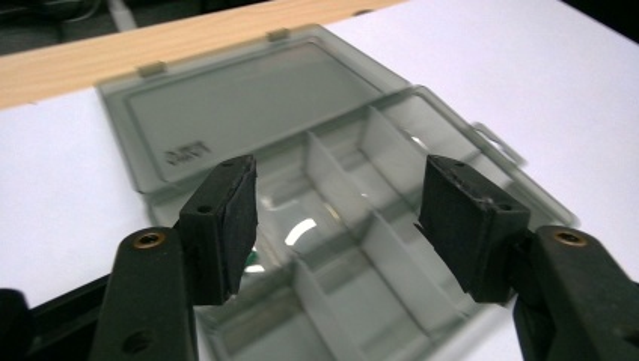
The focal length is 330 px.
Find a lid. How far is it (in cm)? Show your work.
Pixel: (202, 109)
Edge pixels: (121, 139), (354, 49)
Size in pixels = sqrt((354 - 121)**2 + (139 - 49)**2) = 250 px
Actual size ~ 20.0 cm
Depth = focal length * actual size / size in pixels = 330 * 20.0 / 250 = 26.4 cm
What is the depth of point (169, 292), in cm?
5.7
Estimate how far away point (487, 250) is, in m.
0.076
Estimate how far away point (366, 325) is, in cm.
17.7
